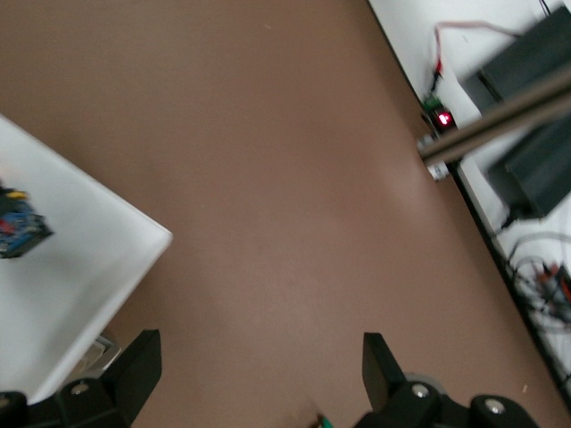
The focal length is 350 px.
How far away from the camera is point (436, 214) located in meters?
0.599

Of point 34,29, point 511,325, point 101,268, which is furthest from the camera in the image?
point 511,325

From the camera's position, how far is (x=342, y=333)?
1.779ft

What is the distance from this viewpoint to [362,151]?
1.918 ft

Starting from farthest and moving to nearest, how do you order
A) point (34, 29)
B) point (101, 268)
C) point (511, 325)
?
1. point (511, 325)
2. point (34, 29)
3. point (101, 268)

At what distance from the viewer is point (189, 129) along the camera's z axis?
53.0 cm

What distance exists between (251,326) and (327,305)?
0.405 feet

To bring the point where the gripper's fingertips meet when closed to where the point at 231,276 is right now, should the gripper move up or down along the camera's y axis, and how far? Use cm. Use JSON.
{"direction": "down", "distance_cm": 3.3}

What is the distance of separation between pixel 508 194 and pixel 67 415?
2.071ft

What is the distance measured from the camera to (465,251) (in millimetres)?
602

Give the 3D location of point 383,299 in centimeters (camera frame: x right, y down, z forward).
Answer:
(15.5, 13.7, 56.2)

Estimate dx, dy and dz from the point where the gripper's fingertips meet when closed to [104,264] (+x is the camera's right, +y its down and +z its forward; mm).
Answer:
(-156, -15, 149)

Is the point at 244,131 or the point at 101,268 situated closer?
the point at 101,268

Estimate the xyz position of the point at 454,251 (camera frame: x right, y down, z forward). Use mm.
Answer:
(290, 62, 597)

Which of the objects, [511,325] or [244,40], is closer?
[244,40]

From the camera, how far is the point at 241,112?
550mm

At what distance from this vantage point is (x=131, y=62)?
1.720 feet

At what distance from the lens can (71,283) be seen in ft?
1.011

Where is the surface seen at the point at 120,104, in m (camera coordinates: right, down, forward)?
(-0.250, -0.166, 0.514)

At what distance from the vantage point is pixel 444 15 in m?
0.618

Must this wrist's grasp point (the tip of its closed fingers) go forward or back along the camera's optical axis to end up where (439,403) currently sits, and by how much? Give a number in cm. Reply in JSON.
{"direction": "back", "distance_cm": 6.4}

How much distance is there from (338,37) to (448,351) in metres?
0.571

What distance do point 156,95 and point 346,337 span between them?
477mm

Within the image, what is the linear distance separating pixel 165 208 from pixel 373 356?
44.2 cm

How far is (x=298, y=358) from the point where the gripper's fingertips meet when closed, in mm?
395

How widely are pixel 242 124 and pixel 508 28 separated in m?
0.534

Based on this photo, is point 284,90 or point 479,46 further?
point 479,46
